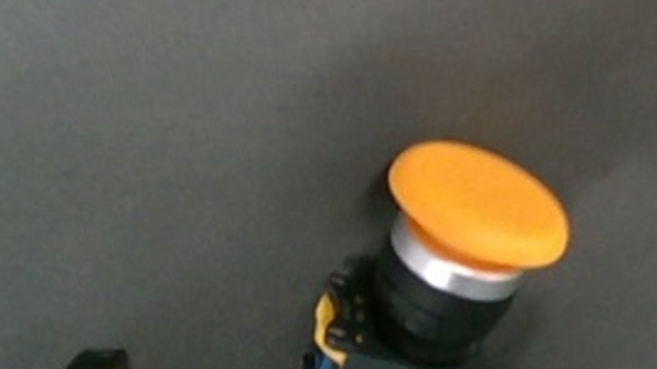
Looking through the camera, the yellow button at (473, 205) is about 19.8 centimetres away.
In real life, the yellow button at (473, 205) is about 3.9 centimetres long.
